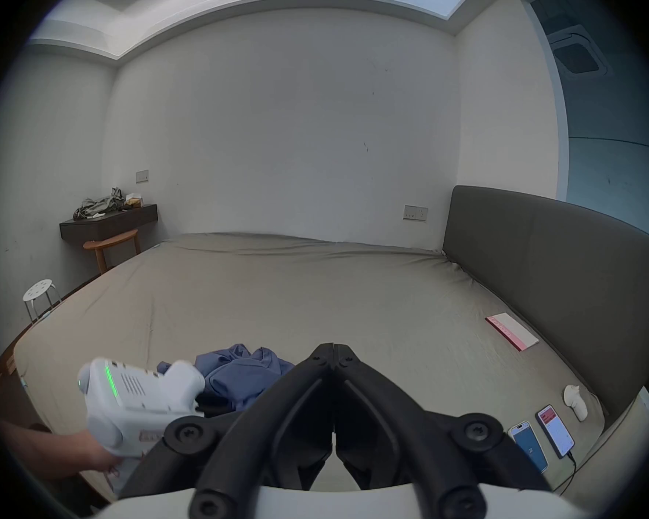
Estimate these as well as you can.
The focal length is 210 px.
Operator: Tell me: the point at column 245, row 283 or the point at column 222, row 347, which is nearer the camera?
Robot: Closer: the point at column 222, row 347
Operator: How far back from the lens is the point at column 423, row 127?
Robot: I'd estimate 1.120 metres.
Operator: From where this photo was taken, how far away is the point at column 432, row 101?
Robot: Its depth is about 1.043 metres.
